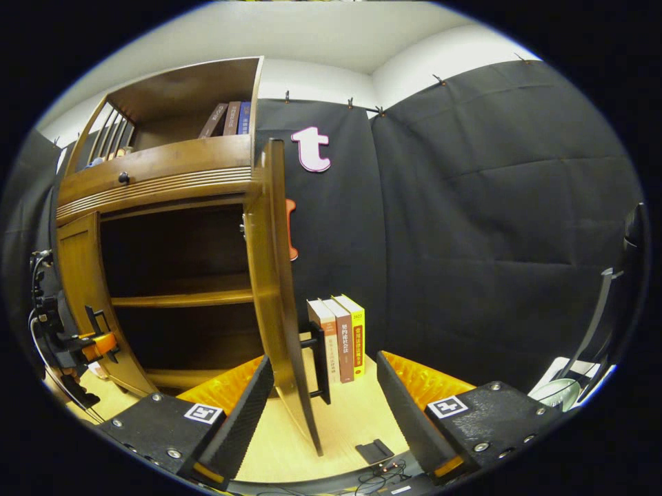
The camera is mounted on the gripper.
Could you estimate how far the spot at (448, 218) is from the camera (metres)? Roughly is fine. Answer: 0.85
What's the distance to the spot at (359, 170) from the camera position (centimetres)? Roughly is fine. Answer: 108
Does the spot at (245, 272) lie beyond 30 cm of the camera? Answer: yep
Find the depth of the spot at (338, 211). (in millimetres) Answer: 1043
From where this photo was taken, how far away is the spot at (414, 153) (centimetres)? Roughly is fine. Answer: 96
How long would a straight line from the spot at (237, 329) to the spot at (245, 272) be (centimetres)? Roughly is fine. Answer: 29
